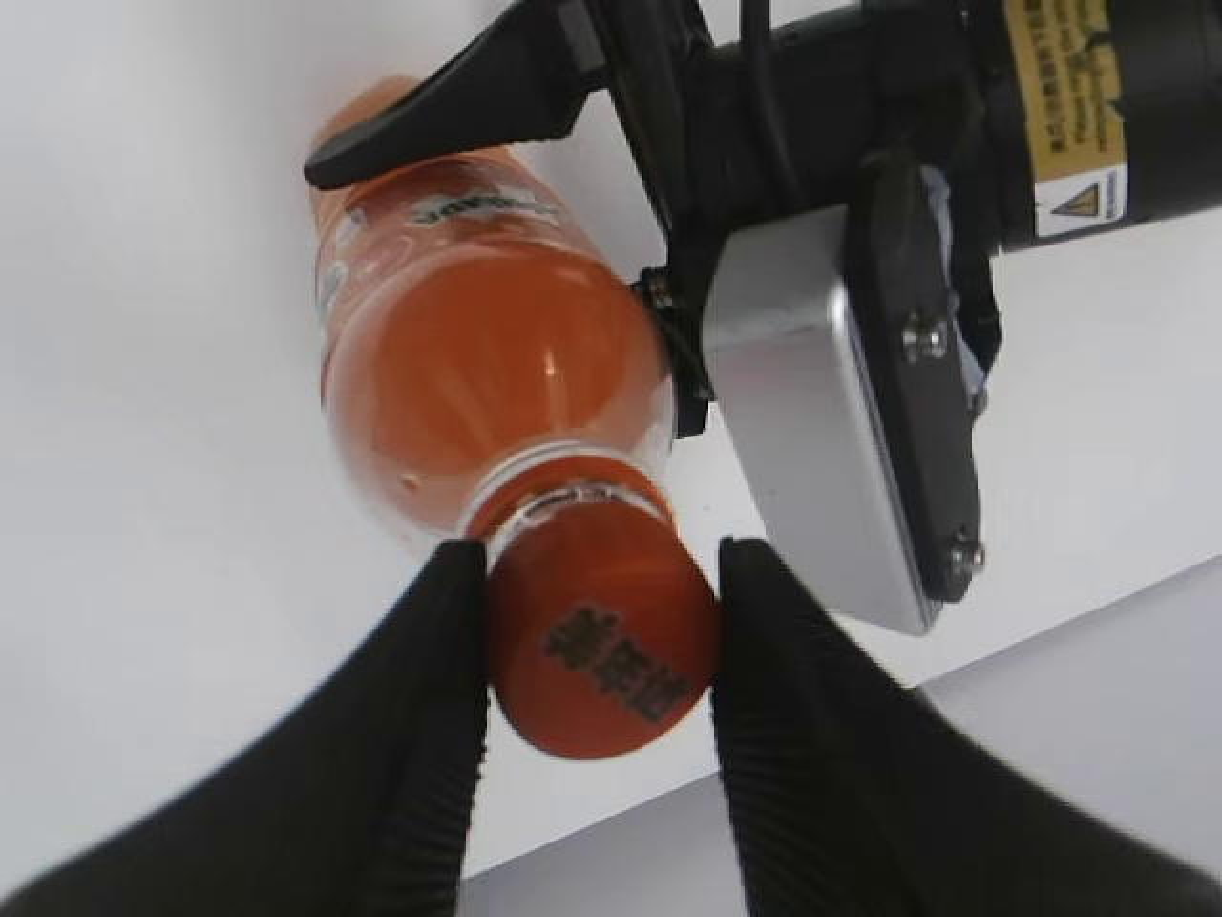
Operator: Could you tell me the width of the bottle @ (499,402), in centimeters? Answer in a sentence.
Robot: A gripper closing on the bottle @ (499,402) needs an opening of about 5.3 cm.
Operator: which is nearer, the orange cap @ (604,621) or the bottle @ (499,402)
Answer in a sentence.
Robot: Comparing the orange cap @ (604,621) and the bottle @ (499,402), the smaller distance from the camera belongs to the orange cap.
